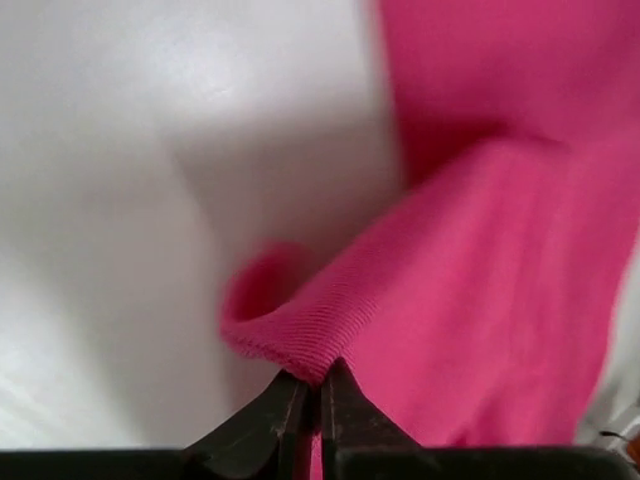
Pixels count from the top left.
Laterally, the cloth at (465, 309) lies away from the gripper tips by 7.9 cm right.
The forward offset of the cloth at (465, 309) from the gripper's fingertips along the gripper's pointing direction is 9.6 cm.
